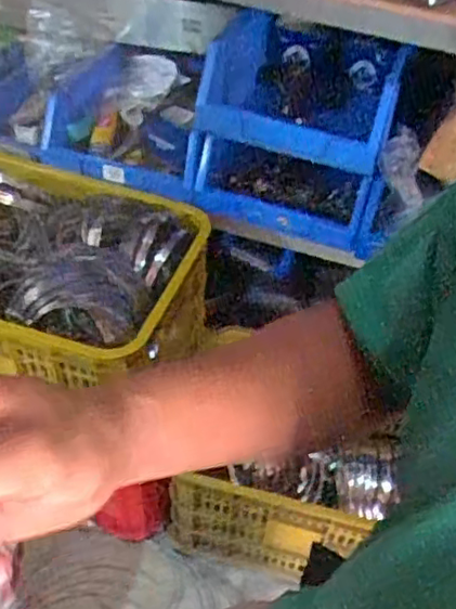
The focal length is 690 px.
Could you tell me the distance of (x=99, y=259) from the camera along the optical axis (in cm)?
113.3

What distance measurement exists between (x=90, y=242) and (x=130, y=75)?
0.411m

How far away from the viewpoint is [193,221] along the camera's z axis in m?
1.232

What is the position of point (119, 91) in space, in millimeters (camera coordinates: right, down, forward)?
(-212, -421, 1374)

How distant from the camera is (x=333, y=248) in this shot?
1.337 m

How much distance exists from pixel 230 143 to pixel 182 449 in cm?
92.3

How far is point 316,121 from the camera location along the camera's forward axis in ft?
4.302

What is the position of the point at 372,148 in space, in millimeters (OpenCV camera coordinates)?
(234, -251, 1102)

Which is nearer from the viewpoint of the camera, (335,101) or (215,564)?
(335,101)

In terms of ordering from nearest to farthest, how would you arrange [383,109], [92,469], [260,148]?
1. [92,469]
2. [383,109]
3. [260,148]

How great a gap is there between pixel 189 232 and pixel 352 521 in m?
0.609

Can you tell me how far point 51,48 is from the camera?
4.688 ft

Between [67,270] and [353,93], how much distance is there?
647 mm

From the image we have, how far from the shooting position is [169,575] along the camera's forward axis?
142.4 cm

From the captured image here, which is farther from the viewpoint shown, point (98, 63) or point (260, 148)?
point (98, 63)

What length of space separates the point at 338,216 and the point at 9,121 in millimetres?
684

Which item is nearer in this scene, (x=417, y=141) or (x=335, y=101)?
(x=417, y=141)

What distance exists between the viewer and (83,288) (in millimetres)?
1080

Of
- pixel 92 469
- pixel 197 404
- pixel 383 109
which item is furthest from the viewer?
pixel 383 109

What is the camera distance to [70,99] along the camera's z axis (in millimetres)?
1346

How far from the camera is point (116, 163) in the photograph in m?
1.309

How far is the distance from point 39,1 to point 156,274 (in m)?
0.706

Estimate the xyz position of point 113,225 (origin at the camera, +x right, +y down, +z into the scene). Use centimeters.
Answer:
(-19.4, -13.3, 118.5)
